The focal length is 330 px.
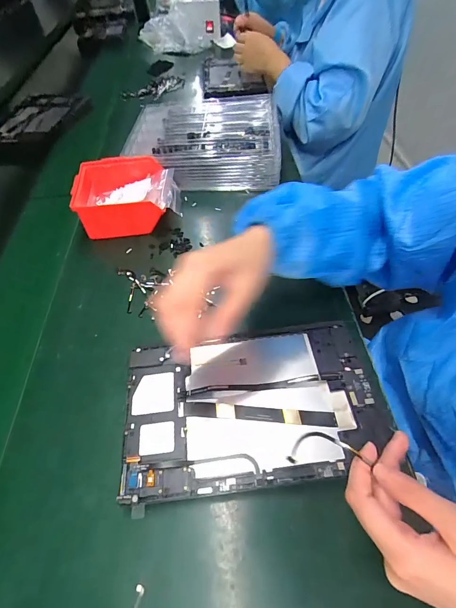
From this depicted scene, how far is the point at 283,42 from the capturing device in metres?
0.808

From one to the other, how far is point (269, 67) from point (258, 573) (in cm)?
89.9

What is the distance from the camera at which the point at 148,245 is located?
50.3 cm

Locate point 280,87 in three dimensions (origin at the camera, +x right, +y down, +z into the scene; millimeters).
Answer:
(115, -474, 725)

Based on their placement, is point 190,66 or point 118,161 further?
point 190,66

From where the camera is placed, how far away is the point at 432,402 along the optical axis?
12.57 inches

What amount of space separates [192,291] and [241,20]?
2.558 ft

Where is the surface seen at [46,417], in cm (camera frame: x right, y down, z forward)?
(-19.8, 12.4, 36.2)

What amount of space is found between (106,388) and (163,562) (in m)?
0.178

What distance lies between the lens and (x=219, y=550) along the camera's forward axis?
0.277 metres

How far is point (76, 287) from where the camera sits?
46.2 cm

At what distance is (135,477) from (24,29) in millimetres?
1666

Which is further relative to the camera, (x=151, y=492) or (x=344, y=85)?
(x=344, y=85)

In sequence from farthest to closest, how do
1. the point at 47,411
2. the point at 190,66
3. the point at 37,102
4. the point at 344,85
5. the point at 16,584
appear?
the point at 190,66
the point at 37,102
the point at 344,85
the point at 47,411
the point at 16,584

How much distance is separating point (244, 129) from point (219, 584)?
61.9cm

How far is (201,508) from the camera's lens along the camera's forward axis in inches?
11.57

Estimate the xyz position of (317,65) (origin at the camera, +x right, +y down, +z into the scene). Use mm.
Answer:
(184, -493, 685)

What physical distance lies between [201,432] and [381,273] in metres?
0.282

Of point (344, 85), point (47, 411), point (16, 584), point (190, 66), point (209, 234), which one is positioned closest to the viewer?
point (16, 584)

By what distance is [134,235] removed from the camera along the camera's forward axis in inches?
20.35

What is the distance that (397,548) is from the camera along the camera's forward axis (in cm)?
19.5

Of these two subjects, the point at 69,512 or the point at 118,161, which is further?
the point at 118,161

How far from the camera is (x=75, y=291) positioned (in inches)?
18.04
